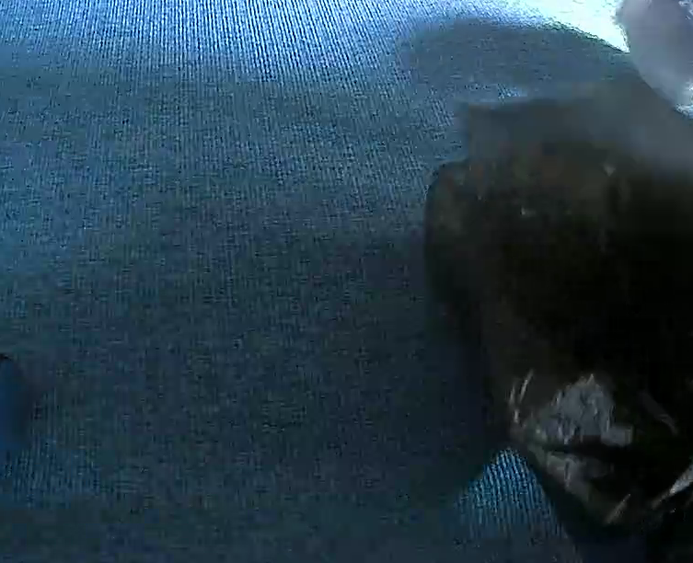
Q: In terms of distance from the camera, does the blue cloth table at (171, 120) exceed the surface at (550, 81)?
A: no
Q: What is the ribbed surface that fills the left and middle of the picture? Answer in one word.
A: Fabric
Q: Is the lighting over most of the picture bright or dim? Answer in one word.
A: Dim
Q: I need the actual distance from the blue cloth table at (171, 120) to the surface at (364, 399), not the on-screen one.
A: about 0.090 metres
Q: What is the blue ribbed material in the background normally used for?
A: It is normally used for making clothes or soft covers.
Q: which of the surface at (296, 88) and the surface at (190, 196) does the camera see from farther away
A: the surface at (296, 88)
